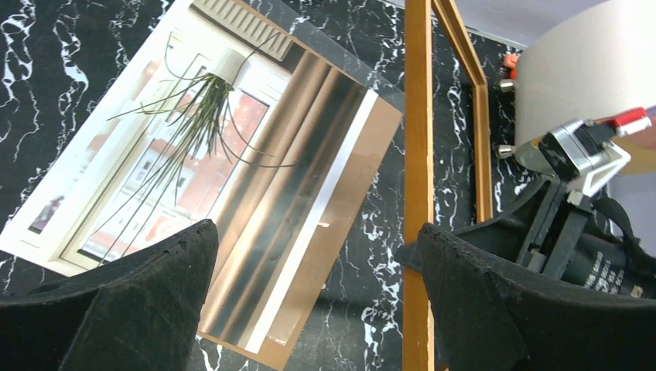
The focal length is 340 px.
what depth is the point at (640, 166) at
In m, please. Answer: 0.489 m
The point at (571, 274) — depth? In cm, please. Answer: 21.5 cm
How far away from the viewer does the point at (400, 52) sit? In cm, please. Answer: 54.7 cm
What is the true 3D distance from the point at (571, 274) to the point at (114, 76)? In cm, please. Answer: 49.1 cm
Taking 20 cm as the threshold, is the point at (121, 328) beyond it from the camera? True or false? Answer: false
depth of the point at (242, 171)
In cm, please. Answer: 42.8 cm
